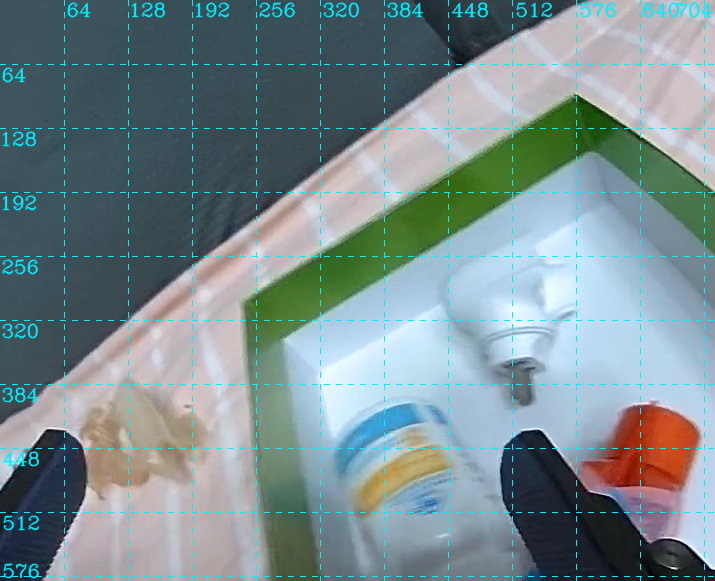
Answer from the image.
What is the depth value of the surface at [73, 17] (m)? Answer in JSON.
{"answer_m": 0.355}
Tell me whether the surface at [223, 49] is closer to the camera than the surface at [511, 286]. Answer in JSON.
{"answer": false}
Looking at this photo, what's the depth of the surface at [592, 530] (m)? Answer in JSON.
{"answer_m": 0.078}
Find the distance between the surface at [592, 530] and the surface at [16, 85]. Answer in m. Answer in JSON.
{"answer_m": 0.454}
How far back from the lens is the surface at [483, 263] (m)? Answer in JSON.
{"answer_m": 0.241}
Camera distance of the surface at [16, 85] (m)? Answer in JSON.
{"answer_m": 0.362}
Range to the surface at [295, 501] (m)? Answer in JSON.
{"answer_m": 0.212}
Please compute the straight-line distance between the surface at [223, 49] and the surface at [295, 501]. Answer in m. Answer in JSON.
{"answer_m": 0.320}
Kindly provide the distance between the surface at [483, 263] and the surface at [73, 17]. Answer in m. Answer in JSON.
{"answer_m": 0.346}
